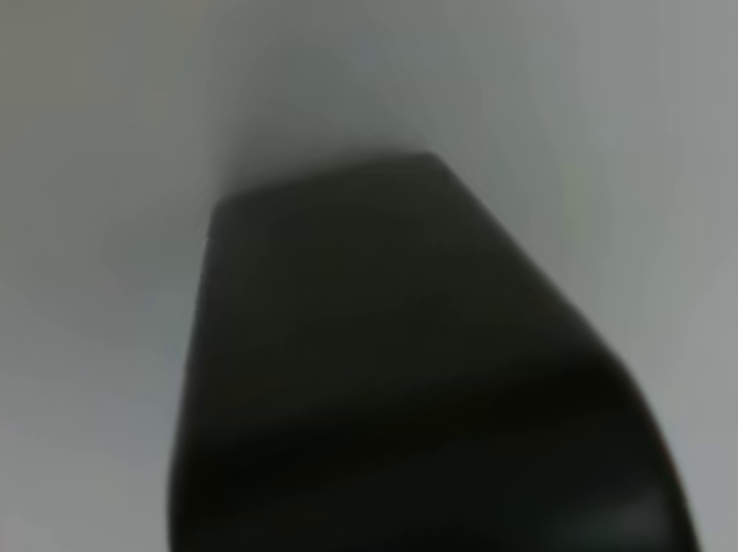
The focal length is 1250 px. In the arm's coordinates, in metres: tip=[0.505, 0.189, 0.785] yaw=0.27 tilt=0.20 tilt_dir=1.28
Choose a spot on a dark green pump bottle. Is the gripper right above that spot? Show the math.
Dark green pump bottle: at (416, 371)
Spot straight below the gripper: (344, 334)
Error right in the image ≈ -0.001 m
Error up in the image ≈ 0.025 m (measured parallel to the ground, though from here the point appears below the landing spot)
Image right, in the arm's axes = (cos(yaw), sin(yaw)) = (cos(0.27), sin(0.27)) = (0.964, 0.267)
Image up, in the arm's axes = (-sin(yaw), cos(yaw)) = (-0.267, 0.964)
Move = error right × image right + error up × image up = -0.001 × (0.964, 0.267) + 0.025 × (-0.267, 0.964) = (-0.008, 0.024) m
New position = tip + move = (0.505, 0.189) + (-0.008, 0.024) = (0.497, 0.213) m
Length of the move = √((-0.008)² + 0.024²) = 0.025 m
Lined up (within 0.02 m)? 0.025 ≥ 0.02, so no
